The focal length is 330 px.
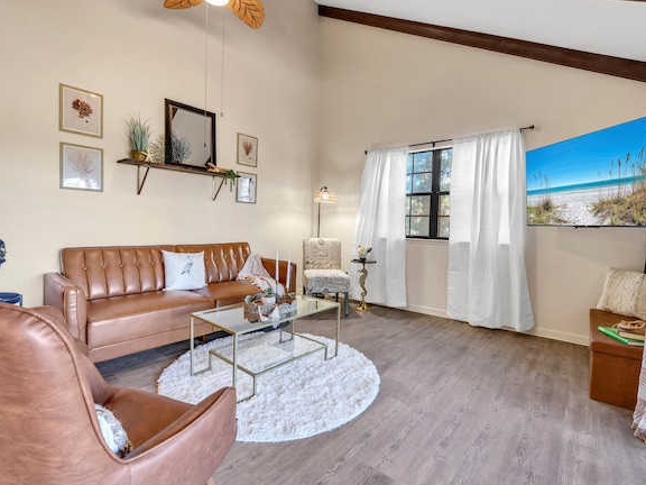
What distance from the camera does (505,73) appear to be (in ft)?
11.5

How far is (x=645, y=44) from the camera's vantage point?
249cm

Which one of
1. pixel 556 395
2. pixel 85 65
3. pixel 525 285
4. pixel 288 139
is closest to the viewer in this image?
pixel 556 395

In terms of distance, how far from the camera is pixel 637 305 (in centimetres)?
259

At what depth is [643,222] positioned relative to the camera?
2.34m

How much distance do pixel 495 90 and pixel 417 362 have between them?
3.01 m

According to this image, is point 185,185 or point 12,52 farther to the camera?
point 185,185

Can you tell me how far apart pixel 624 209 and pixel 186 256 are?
3.76 m

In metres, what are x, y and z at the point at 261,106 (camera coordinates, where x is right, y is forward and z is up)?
(-0.80, 4.35, 1.80)

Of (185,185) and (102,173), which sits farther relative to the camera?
(185,185)

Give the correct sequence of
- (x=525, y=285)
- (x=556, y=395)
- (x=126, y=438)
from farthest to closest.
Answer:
(x=525, y=285), (x=556, y=395), (x=126, y=438)

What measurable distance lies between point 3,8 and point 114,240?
1906 mm

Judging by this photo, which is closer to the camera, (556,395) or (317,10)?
(556,395)

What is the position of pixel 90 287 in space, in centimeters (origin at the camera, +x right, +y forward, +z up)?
(-195, 285, -38)

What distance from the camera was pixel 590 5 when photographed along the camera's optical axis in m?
2.31

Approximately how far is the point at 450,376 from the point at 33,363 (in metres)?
2.57

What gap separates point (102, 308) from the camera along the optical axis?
8.44 ft

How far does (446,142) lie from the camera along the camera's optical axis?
13.0ft

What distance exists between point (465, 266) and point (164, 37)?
406 centimetres

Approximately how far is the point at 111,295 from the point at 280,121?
2994mm

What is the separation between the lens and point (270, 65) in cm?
441

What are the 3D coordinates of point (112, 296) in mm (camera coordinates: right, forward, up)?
(-1826, 2946, -467)

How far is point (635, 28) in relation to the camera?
7.74 ft
